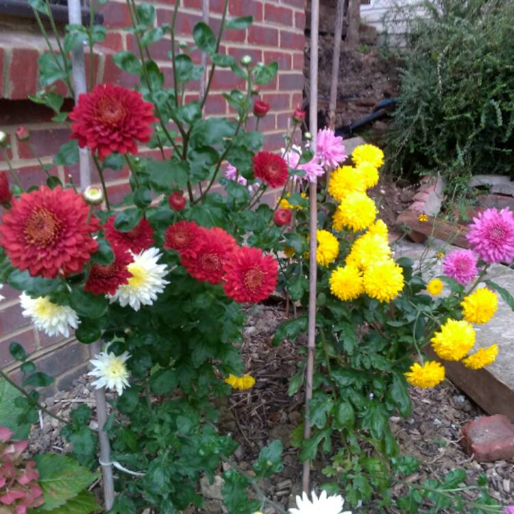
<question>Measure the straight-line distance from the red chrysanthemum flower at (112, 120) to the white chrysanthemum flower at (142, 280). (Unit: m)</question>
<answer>approx 0.213 metres</answer>
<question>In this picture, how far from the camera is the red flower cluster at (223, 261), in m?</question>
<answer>0.981 metres or so.</answer>
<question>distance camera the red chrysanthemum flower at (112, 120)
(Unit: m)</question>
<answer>0.893 metres from the camera.</answer>
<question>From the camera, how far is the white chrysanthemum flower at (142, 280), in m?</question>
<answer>Estimated at 0.998 metres.</answer>
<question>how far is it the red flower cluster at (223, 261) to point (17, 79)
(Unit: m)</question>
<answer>Somewhere around 0.553 metres.</answer>
